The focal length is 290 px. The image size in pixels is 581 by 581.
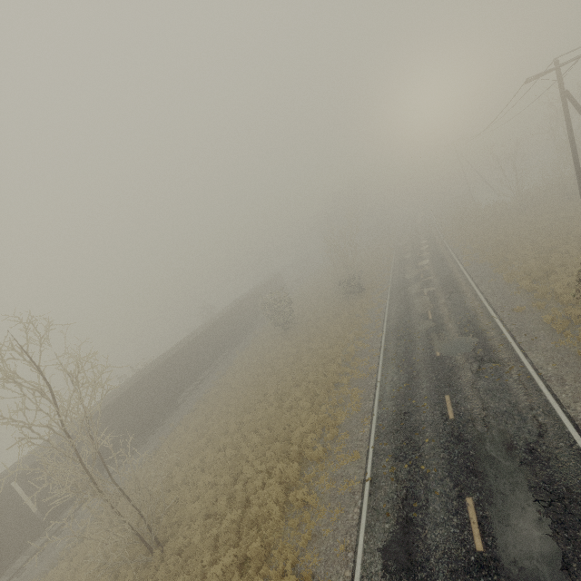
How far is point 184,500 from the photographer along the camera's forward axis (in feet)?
54.0

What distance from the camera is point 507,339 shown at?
51.7 ft

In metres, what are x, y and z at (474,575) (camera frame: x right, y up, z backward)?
(4.87, -7.55, -7.70)

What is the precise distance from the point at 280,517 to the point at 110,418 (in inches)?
665

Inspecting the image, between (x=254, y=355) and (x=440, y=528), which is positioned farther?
(x=254, y=355)

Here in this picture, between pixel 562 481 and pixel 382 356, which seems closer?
pixel 562 481

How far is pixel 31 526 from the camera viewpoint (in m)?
17.0

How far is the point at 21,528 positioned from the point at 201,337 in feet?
64.0

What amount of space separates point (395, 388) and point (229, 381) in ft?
60.6

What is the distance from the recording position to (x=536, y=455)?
972 cm

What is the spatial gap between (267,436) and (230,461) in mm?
2584

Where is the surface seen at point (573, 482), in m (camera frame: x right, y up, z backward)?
(8.36, -5.67, -8.59)

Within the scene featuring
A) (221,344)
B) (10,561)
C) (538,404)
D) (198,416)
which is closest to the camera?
(538,404)

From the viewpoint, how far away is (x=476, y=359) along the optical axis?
50.3 ft

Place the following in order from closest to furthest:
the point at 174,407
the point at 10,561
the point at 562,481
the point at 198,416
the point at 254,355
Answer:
1. the point at 562,481
2. the point at 10,561
3. the point at 198,416
4. the point at 174,407
5. the point at 254,355

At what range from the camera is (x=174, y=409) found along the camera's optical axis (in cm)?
2841

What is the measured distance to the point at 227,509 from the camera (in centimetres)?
1410

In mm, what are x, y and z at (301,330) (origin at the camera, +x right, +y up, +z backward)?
(1295, -4611, -33156)

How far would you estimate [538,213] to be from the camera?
107 feet

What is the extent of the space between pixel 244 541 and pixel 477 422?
10.9 metres

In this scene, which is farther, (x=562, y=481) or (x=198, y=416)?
(x=198, y=416)

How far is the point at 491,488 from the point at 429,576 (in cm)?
331

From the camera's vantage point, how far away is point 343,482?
1255cm
